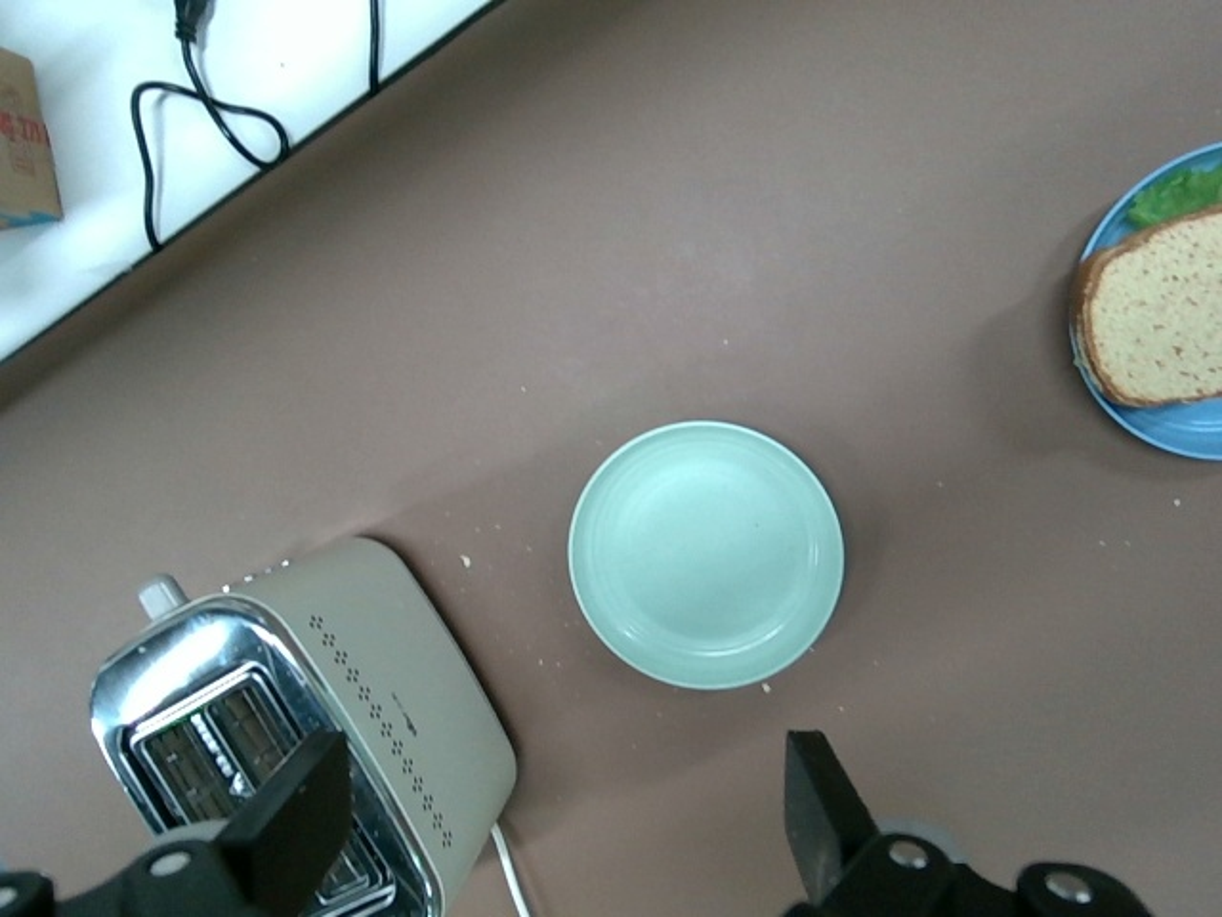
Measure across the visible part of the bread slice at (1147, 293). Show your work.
Actual size ≈ 10.4 cm
Edge pixels: (1147, 230), (1147, 405)
Size in pixels = 405 - 230 = 175 px
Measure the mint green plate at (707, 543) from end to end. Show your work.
Actual size ≈ 19.7 cm
Edge pixels: (569, 555), (842, 555)
Size in pixels = 842 - 569 = 273 px
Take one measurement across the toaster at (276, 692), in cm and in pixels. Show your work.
Actual size ≈ 26.5 cm
Edge pixels: (152, 625), (498, 813)
Size in pixels = √((498 - 152)² + (813 - 625)²) = 394 px
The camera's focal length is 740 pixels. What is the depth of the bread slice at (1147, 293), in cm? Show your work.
Distance from the camera = focal length · actual size / size in pixels = 740 · 10.4 / 175 = 44.0 cm
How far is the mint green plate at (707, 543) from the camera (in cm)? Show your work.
Distance from the camera = focal length · actual size / size in pixels = 740 · 19.7 / 273 = 53.4 cm
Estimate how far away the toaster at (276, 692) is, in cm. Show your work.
Distance from the camera = focal length · actual size / size in pixels = 740 · 26.5 / 394 = 49.8 cm
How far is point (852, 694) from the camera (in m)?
0.55
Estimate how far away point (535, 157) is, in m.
0.54
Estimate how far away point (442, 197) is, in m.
0.56
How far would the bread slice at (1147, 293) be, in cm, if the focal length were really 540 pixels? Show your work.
Distance from the camera = focal length · actual size / size in pixels = 540 · 10.4 / 175 = 32.1 cm
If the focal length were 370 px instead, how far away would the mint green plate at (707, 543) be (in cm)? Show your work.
Distance from the camera = focal length · actual size / size in pixels = 370 · 19.7 / 273 = 26.7 cm
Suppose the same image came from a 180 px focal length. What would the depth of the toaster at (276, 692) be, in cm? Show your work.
Distance from the camera = focal length · actual size / size in pixels = 180 · 26.5 / 394 = 12.1 cm
